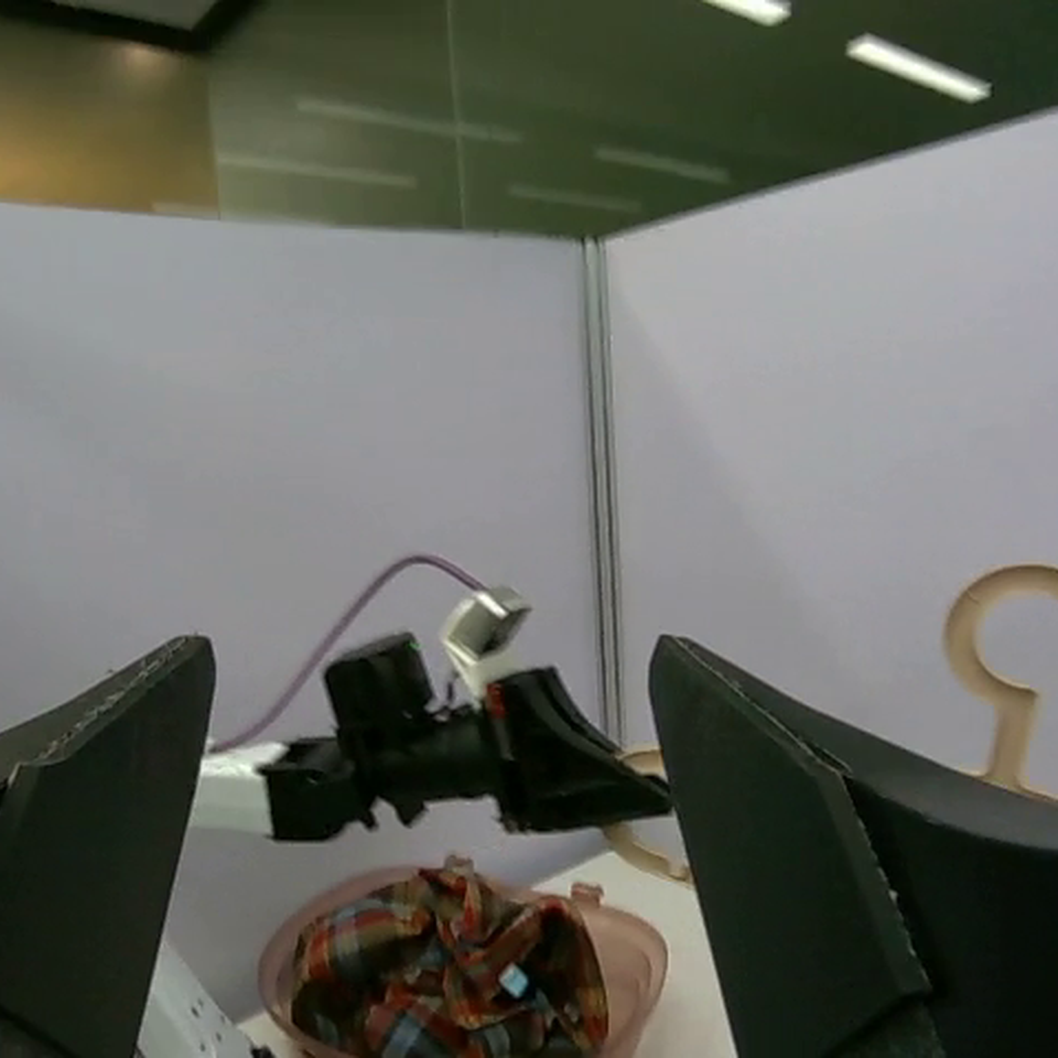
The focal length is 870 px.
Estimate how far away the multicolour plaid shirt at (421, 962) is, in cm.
92.5
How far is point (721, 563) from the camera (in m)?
1.186
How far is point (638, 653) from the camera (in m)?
1.328
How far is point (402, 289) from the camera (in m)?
1.134
